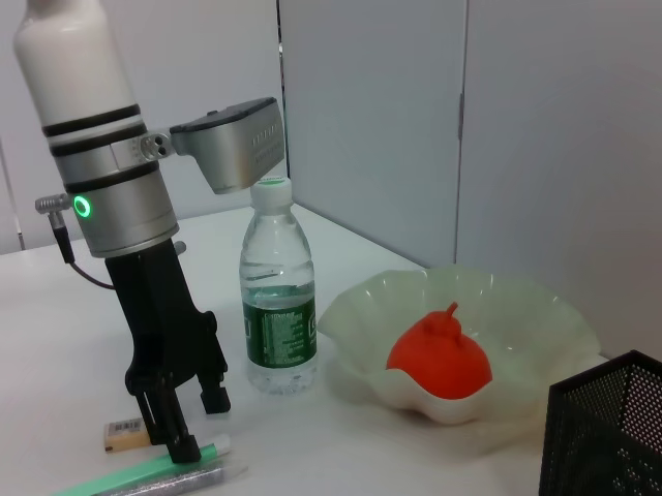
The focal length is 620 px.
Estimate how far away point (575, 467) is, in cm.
33.1
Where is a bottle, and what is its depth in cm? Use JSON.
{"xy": [277, 300], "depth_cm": 48.8}
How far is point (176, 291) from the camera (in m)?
0.406
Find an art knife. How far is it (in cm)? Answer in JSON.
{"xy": [136, 474], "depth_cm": 42.7}
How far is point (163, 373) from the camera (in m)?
0.401
